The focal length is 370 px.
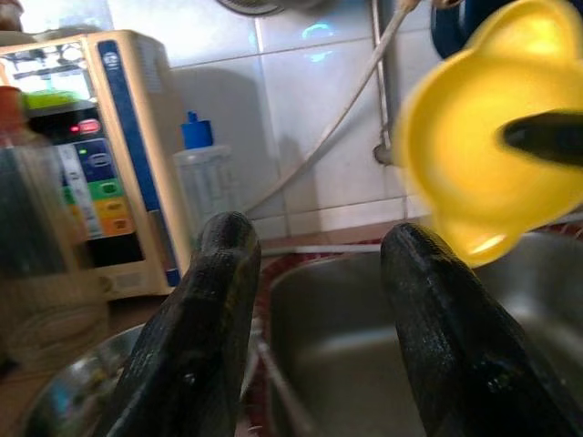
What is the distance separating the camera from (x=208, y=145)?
0.376 metres

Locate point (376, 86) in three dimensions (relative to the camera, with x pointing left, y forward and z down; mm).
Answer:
(-115, 523, -186)

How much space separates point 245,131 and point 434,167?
1.279 feet

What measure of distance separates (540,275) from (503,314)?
529 mm

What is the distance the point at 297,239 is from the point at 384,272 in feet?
1.534

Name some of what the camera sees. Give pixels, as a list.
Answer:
- yellow bowl (487,173)

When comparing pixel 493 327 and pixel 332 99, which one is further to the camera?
pixel 332 99

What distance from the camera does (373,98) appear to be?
0.533 metres

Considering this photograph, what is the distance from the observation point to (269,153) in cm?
54.8

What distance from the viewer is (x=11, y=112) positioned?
0.306 meters

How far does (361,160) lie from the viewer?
1.838 feet

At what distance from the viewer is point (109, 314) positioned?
1.295ft

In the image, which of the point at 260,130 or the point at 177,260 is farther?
the point at 260,130

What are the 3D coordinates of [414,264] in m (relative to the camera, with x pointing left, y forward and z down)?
(-0.026, 0.080, 0.010)

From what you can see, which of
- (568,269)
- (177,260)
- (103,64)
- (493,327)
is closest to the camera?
(493,327)

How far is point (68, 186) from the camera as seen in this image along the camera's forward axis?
363 mm

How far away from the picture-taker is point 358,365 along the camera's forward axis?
49.6 centimetres

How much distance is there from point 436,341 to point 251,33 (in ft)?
1.736
